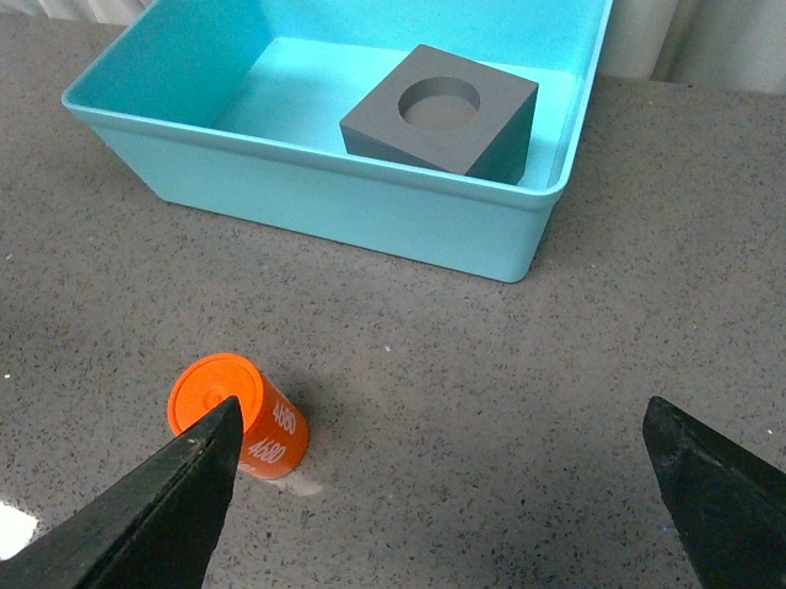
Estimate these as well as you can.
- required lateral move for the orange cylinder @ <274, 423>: Left.
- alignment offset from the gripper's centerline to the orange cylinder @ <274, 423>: 6.5 cm to the left, 9.7 cm down.
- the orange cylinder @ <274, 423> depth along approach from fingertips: 9.5 cm.
